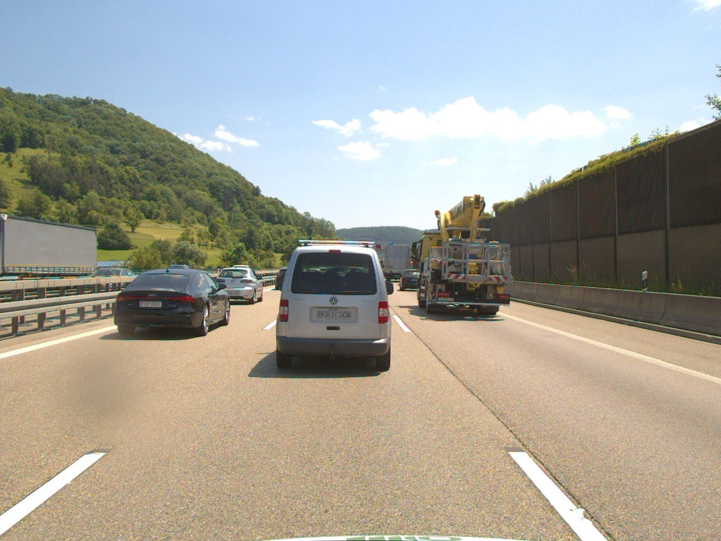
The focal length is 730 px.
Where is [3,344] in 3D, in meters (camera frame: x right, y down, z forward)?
(-6.86, 1.35, 14.03)

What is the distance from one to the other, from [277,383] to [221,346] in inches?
182

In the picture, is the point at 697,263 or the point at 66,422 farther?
the point at 697,263

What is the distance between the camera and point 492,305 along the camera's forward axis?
80.3 ft

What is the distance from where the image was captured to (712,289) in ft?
66.5

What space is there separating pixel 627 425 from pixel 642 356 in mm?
6231

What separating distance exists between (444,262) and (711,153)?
8.40 metres

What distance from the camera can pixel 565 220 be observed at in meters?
36.2

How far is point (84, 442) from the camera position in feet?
20.9

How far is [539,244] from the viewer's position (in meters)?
41.5

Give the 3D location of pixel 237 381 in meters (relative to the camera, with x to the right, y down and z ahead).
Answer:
(-1.64, 1.41, 9.71)

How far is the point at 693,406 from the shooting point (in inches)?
323

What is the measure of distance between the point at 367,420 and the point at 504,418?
141 centimetres

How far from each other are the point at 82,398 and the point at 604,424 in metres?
5.76

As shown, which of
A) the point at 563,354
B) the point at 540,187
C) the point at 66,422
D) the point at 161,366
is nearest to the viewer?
the point at 66,422

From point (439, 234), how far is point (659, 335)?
12716mm

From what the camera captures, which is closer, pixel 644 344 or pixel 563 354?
pixel 563 354

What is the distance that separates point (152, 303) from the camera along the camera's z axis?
1479 centimetres

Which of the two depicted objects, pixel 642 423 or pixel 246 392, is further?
pixel 246 392

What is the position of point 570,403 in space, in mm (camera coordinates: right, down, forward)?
(2390, 1443, 8263)

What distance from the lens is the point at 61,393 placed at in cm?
867

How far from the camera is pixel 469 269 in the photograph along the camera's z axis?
22177 mm

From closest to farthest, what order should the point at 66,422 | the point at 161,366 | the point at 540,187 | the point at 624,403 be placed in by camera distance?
1. the point at 66,422
2. the point at 624,403
3. the point at 161,366
4. the point at 540,187
